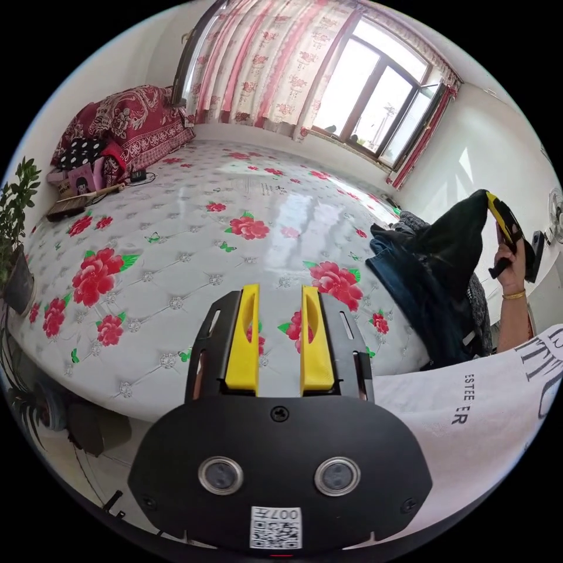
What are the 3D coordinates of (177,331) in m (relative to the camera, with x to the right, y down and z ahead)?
(-0.255, 0.109, 0.343)

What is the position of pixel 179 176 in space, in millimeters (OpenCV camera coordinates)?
(-644, -677, 765)

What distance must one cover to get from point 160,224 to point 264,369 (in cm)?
63.2

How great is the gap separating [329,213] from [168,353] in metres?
1.084

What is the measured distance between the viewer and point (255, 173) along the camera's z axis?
1.053 meters

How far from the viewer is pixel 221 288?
451mm

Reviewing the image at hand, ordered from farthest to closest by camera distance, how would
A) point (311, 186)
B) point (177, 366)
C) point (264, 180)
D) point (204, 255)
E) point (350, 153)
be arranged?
point (350, 153) > point (311, 186) > point (264, 180) > point (204, 255) > point (177, 366)

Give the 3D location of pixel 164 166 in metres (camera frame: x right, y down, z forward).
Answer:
(-0.859, -0.863, 0.813)

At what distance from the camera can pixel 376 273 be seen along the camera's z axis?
2.447 feet

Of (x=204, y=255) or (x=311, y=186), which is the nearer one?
(x=204, y=255)

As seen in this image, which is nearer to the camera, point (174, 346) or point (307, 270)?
point (174, 346)

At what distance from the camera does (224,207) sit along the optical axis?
2.241 feet

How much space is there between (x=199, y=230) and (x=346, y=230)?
79.6cm

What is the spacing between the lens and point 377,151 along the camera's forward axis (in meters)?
1.798

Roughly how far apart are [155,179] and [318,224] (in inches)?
40.05

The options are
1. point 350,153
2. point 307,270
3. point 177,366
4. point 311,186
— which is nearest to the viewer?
point 177,366

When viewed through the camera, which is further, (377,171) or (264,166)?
(377,171)

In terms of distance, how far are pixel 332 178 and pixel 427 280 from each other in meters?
1.607

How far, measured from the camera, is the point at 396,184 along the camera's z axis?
6.197 ft

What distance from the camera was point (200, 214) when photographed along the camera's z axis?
609mm

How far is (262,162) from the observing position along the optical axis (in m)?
1.277

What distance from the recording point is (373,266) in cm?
75.2

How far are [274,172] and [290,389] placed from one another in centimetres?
143.7
